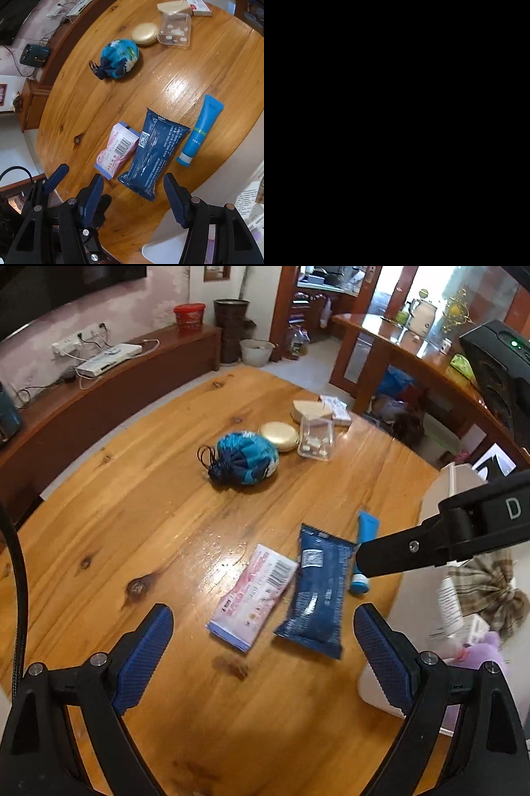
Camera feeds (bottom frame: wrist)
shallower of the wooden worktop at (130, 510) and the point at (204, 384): wooden worktop at (130, 510)
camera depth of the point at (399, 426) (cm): 120
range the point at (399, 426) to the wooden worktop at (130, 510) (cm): 146
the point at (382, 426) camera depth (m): 1.09
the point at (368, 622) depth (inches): 4
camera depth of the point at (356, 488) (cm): 30
